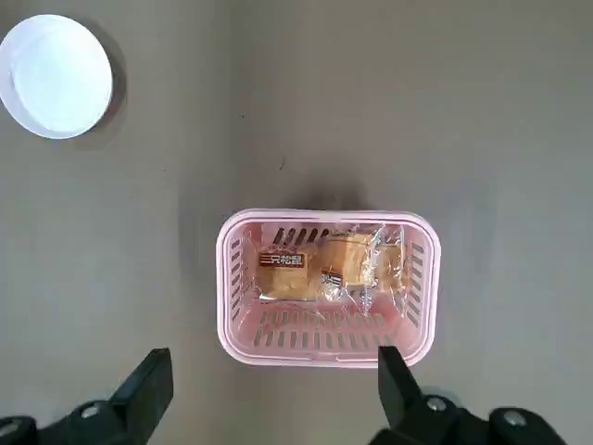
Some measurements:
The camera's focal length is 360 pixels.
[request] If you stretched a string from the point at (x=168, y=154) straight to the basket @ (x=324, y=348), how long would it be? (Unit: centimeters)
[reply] 38.7 centimeters
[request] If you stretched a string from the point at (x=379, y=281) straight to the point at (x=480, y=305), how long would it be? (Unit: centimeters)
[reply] 22.5 centimeters
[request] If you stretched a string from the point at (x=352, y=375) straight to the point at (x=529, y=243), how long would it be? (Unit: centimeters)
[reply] 36.8 centimeters
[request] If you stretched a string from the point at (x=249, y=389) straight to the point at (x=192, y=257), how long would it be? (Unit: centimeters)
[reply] 25.6 centimeters
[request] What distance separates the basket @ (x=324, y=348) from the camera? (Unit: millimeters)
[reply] Somewhere near 490 millimeters.
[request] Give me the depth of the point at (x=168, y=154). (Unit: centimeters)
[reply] Close to 58.2 centimeters.
